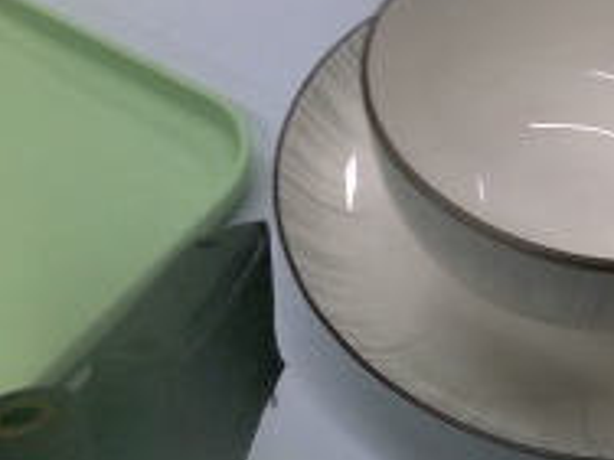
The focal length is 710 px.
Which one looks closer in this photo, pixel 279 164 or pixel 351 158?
pixel 279 164

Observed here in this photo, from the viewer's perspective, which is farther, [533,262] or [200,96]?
[200,96]

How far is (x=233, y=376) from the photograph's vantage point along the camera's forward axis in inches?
3.32

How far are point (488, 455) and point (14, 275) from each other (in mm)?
153

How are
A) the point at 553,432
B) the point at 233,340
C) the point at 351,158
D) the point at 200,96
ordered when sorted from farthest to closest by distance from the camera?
the point at 200,96
the point at 351,158
the point at 553,432
the point at 233,340

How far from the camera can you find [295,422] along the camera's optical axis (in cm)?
19.3

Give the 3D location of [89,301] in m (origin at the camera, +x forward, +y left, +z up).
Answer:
(0.225, 0.063, -0.021)

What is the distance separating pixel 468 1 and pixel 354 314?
88 millimetres

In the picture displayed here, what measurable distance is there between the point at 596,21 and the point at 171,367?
15.8 cm

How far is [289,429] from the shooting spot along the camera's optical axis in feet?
0.63

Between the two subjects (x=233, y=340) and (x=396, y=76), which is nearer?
(x=233, y=340)

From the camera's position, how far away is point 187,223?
23.7 cm

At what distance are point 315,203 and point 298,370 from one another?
4.8cm

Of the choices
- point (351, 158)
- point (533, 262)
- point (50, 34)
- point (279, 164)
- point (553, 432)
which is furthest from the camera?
point (50, 34)

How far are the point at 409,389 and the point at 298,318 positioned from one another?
2.25 inches

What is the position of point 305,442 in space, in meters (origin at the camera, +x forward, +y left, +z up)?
(0.189, 0.000, -0.056)

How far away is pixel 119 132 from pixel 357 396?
0.441ft

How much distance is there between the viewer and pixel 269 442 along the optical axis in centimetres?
19.1

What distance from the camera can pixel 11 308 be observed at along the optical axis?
0.23 metres

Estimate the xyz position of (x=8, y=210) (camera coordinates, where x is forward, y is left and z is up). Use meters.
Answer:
(0.252, 0.096, 0.007)

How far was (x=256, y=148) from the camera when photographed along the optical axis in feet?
0.84

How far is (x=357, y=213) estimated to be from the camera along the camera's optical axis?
21.9 cm

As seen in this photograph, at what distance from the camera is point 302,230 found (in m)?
0.20
